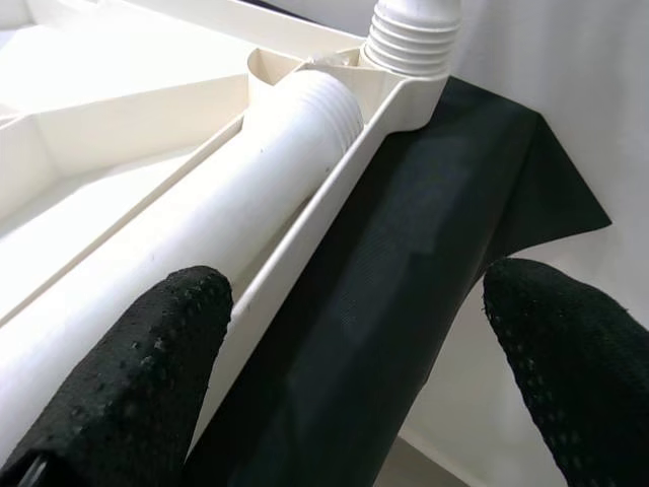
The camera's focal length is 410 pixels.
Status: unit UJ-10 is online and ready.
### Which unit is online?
Unit UJ-10

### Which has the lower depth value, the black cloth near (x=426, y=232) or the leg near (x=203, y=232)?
leg

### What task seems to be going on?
The gripper seems to be reaching for the dark sheet beside the white plastic frame.

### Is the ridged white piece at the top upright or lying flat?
Upright

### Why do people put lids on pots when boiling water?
A lid keeps the heat in, so the water boils faster.

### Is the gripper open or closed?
It's open

